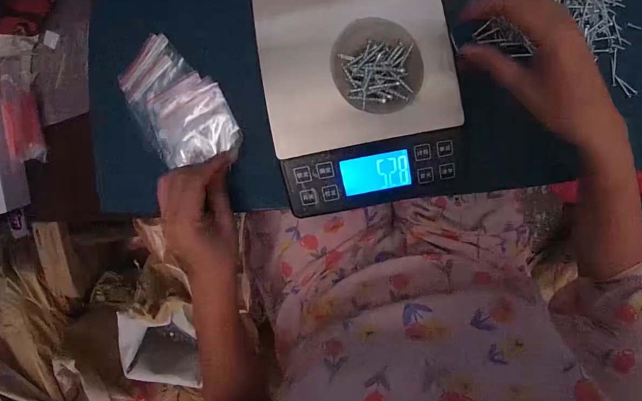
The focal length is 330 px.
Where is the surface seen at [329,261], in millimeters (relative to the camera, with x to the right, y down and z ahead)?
(9, 71, 384)

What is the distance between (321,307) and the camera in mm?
357

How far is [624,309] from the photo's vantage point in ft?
0.607

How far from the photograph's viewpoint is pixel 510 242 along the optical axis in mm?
344

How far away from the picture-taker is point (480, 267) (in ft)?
1.088

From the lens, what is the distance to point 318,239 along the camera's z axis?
1.270ft

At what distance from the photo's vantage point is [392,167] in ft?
0.938

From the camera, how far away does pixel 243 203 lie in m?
0.332

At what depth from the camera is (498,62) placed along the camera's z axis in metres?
0.186

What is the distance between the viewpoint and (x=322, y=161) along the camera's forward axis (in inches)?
11.27

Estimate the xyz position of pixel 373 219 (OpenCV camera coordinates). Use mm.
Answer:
(66, 24, 416)

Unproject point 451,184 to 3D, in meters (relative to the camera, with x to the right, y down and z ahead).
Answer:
(0.118, -0.013, 0.286)
